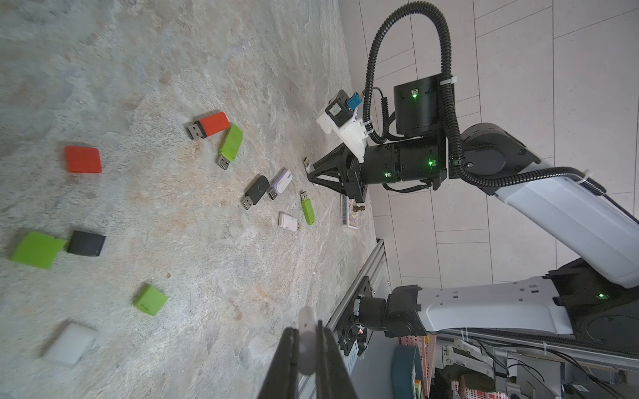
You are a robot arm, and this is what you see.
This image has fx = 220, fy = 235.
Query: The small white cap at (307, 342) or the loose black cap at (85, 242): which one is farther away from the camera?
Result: The loose black cap is the more distant one.
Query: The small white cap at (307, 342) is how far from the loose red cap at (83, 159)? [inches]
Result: Looks like 7.3 inches.
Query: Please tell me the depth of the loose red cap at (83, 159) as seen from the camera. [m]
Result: Somewhere near 0.152 metres.
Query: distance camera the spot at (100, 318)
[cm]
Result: 15.5 centimetres or so.
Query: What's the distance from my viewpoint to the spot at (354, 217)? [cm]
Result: Somewhere near 52.5 centimetres.
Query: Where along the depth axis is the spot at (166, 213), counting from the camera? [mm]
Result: Around 198 millimetres.
